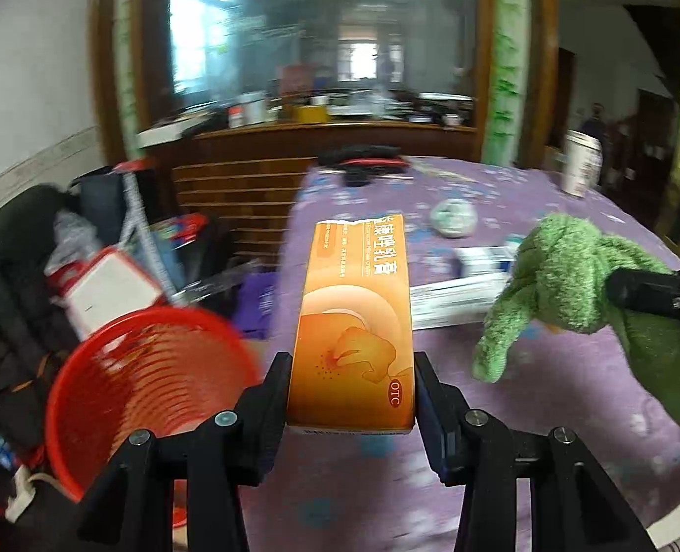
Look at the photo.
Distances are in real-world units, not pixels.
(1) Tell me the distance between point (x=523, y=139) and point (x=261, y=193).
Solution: About 102.6 cm.
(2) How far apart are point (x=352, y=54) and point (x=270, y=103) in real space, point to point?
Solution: Somewhere around 34.2 cm.
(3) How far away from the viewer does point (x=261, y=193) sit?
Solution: Close to 99.6 cm.
